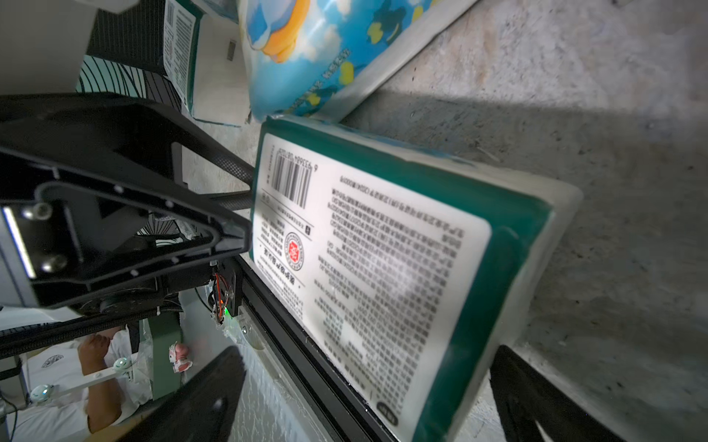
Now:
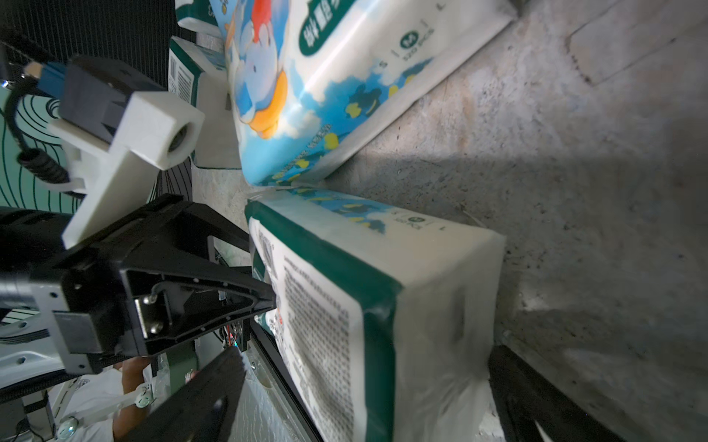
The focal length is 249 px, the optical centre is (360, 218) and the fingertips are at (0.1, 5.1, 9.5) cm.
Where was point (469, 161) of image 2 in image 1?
[486, 96]
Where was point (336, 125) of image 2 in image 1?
[355, 52]
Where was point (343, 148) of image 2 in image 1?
[356, 86]
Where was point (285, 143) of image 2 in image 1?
[301, 67]
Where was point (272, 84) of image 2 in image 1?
[292, 1]
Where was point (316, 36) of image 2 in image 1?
out of view
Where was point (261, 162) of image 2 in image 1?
[274, 90]
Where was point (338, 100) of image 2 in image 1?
[363, 15]
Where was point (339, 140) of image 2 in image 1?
[354, 73]
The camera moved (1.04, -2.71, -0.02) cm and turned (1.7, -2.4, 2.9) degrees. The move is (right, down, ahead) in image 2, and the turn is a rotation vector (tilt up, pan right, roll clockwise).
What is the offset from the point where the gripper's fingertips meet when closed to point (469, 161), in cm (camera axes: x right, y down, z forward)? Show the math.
In image 1: (486, 96)
Lens distortion: small
With the camera's turn undone = (486, 96) rotated by (-1.7, 2.4, -2.9) degrees = (491, 96)
Shift in y = 96 − 161 = -65 px
Pixels from centre = 96 − 218 = -122 px
Depth = (focal length × move down − pixels from centre × move ahead) / shift = (249 × (-2.71) − (-122) × (-0.02)) / (-65) = (-674.79 − 2.44) / (-65) = -677.23 / (-65) = 10.4 cm
Right of the camera ≈ 4.5 cm
Down from the camera ≈ -2.2 cm
Offset = (right, down, depth) − fingertips = (4.5, -2.2, 10.4) − (0.1, 5.1, 9.5) = (4.4, -7.3, 0.9) cm
Between the fingers? no
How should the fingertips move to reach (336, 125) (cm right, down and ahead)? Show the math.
In image 1: (355, 52)
Lens distortion: small
With the camera's turn undone = (355, 52) rotated by (-1.7, 2.4, -2.9) degrees = (357, 63)
Shift in y = 63 − 125 = -62 px
Pixels from centre = 63 − 218 = -155 px
Depth = (focal length × move down − pixels from centre × move ahead) / shift = (249 × (-2.71) − (-155) × (-0.02)) / (-62) = (-674.79 − 3.1) / (-62) = -677.89 / (-62) = 10.9 cm
Right of the camera ≈ -1.0 cm
Down from the camera ≈ -3.8 cm
Offset = (right, down, depth) − fingertips = (-1.0, -3.8, 10.9) − (0.1, 5.1, 9.5) = (-1.1, -8.9, 1.4) cm
Between the fingers? no
